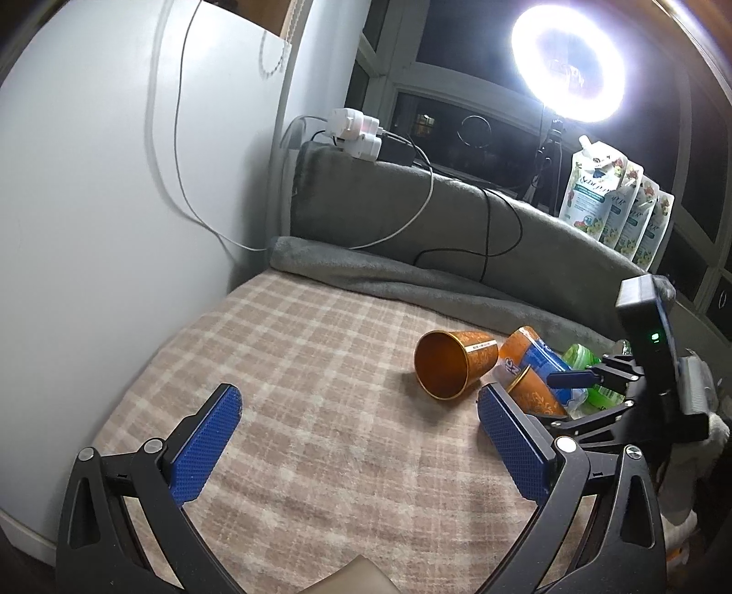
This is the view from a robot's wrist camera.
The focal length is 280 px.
The spot at pixel [559, 288] appears at a camera distance of 0.40 metres.
A string stretched from the grey blanket roll at [412, 274] to the spot at pixel [363, 545] would measure 0.36 metres.
The depth of the grey blanket roll at [412, 274] is 0.42 metres.
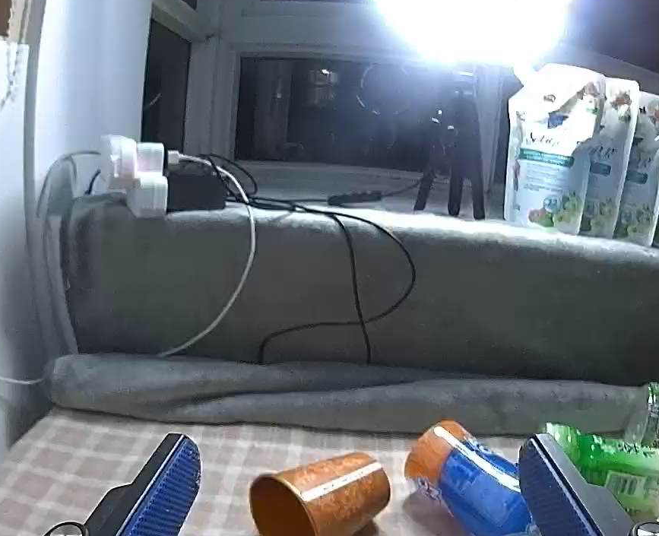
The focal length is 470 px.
The spot at pixel [491, 410] appears at a camera distance of 0.43 metres.
A string stretched from the spot at pixel [18, 8] to the spot at pixel [491, 410] would measure 0.66 metres.
The depth of the spot at pixel [567, 188] is 0.53 metres.
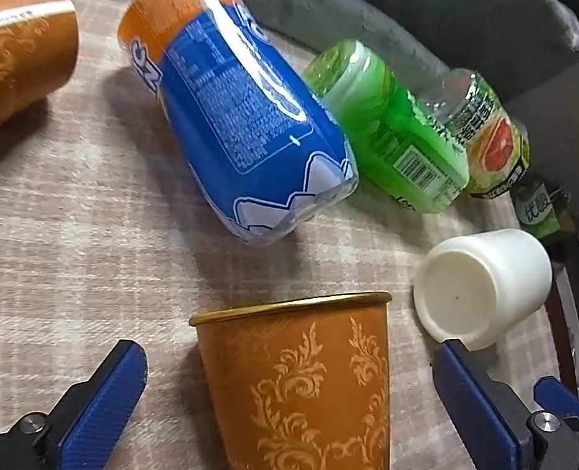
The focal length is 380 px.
The spot at pixel [87, 18] appears at a camera distance of 0.17 metres.
A string stretched from the green bottle at [391, 136] to the checked pink-and-beige blanket at [7, 272] would measure 0.20 metres.
The depth of the green bottle at [391, 136] is 0.21 metres.
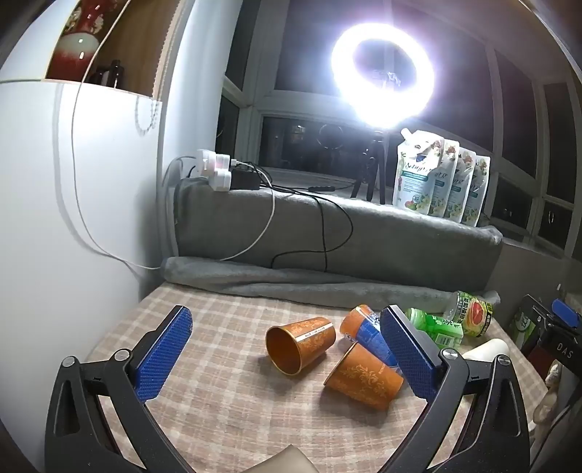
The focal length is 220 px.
The blue-labelled bottle at [370, 336] appears at a camera distance of 0.29 metres.
A string stretched from the checked tablecloth at [218, 407] to the blue-labelled bottle at [370, 336] would measure 0.23 metres.
The depth of the spot at pixel [420, 93] is 0.39 metres.
